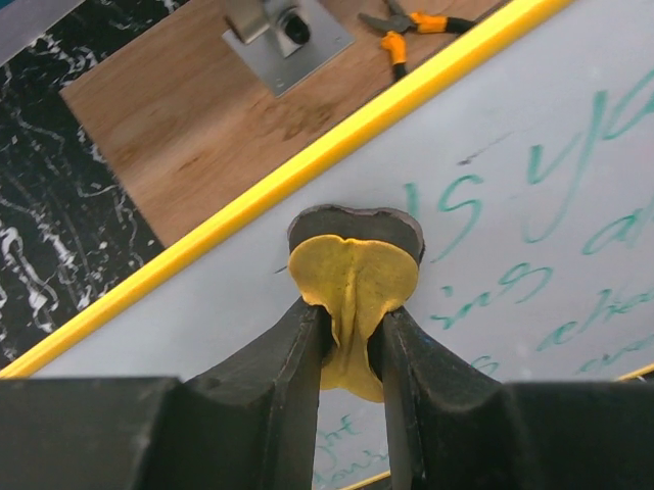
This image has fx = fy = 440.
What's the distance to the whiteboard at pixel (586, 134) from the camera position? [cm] 11.8
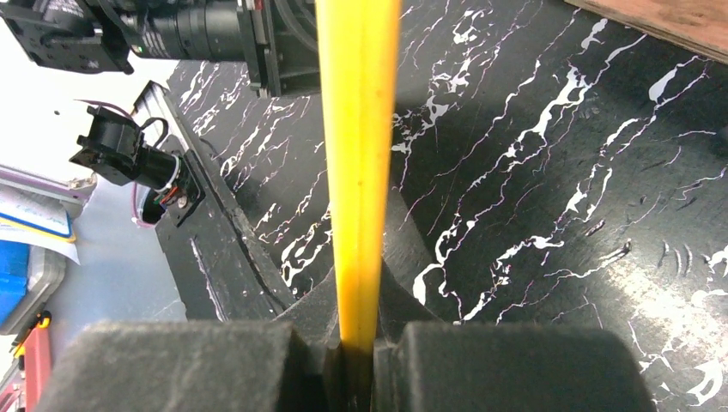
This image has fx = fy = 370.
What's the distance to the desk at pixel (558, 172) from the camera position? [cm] 28.4
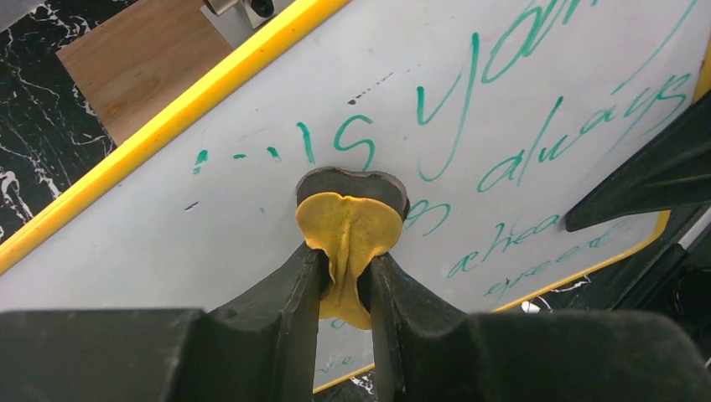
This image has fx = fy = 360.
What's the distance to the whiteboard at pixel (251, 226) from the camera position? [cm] 14.2
